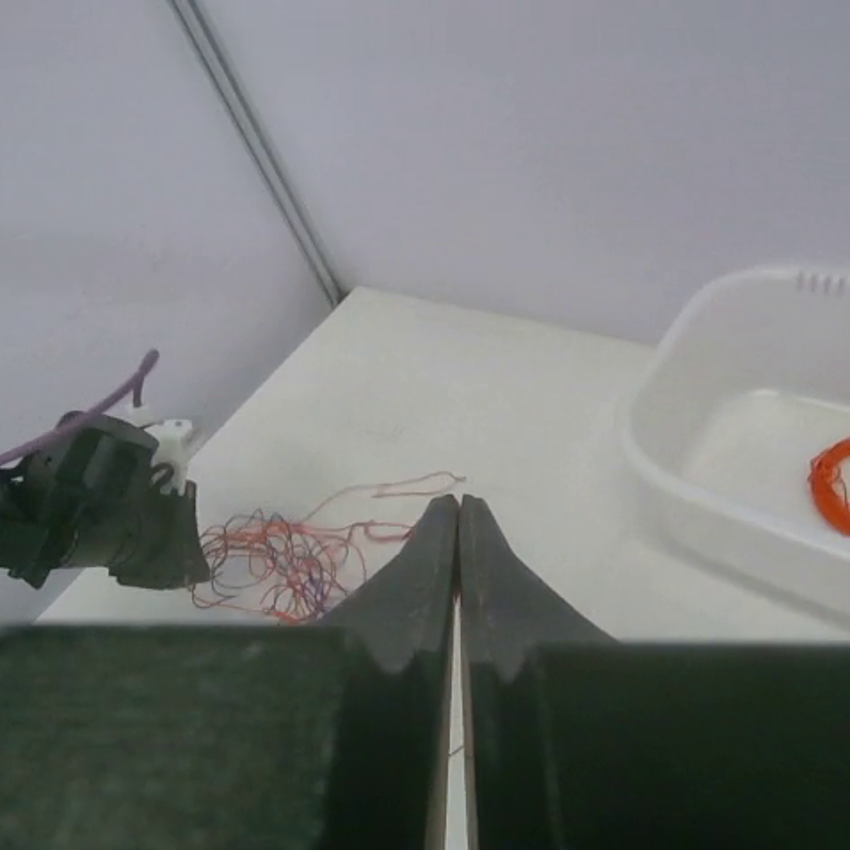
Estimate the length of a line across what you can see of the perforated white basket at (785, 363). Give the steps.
Actual size ≈ 29.7 cm
Edge pixels: (823, 272), (823, 605)
Apparent size = 605 - 272 = 333 px
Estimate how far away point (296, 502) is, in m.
0.855
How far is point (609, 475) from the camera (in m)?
0.746
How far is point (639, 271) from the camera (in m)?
0.778
